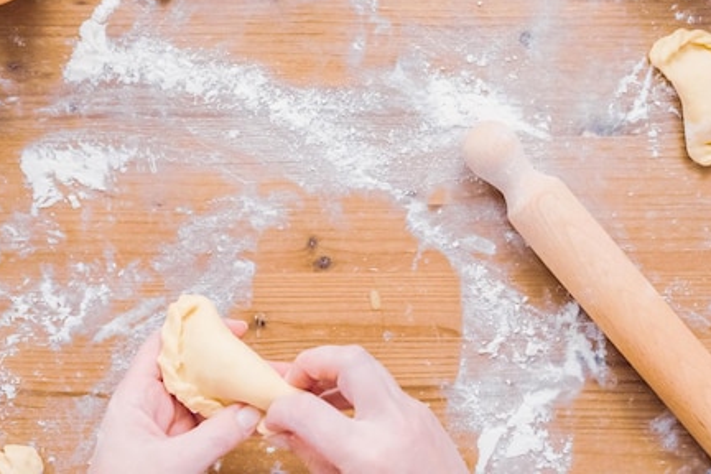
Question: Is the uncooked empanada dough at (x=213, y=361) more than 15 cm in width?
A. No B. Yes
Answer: A.

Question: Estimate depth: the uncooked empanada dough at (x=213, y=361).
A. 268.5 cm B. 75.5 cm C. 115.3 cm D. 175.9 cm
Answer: C.

